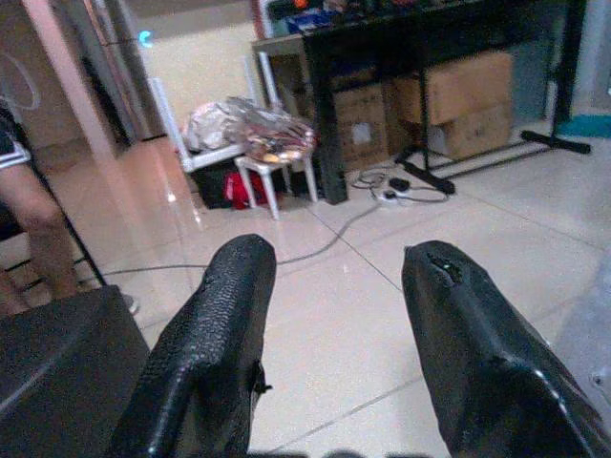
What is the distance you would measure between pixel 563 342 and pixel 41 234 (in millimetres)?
1142

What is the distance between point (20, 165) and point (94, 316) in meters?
0.440

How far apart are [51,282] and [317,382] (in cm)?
80.7

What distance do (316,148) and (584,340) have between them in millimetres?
1243

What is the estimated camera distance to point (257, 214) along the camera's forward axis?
171.4 centimetres

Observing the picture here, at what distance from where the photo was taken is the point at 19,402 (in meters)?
0.601

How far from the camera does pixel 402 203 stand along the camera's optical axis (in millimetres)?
1551

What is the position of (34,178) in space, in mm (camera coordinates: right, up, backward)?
(-675, 122, -954)

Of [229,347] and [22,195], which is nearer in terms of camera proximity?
[229,347]

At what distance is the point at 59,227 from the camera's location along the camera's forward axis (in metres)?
1.009

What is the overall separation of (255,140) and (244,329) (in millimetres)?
1500

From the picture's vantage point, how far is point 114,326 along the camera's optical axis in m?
0.841

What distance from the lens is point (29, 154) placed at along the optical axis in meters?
0.949

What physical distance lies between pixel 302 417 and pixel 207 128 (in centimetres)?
134.6

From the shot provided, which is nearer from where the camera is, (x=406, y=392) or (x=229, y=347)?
(x=229, y=347)

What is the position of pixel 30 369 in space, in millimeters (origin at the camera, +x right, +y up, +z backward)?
(-460, -232, -640)

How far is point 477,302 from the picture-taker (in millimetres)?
66

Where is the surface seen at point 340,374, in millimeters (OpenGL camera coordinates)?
(70, -337, -902)

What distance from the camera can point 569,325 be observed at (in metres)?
0.519

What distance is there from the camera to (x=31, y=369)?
640 mm
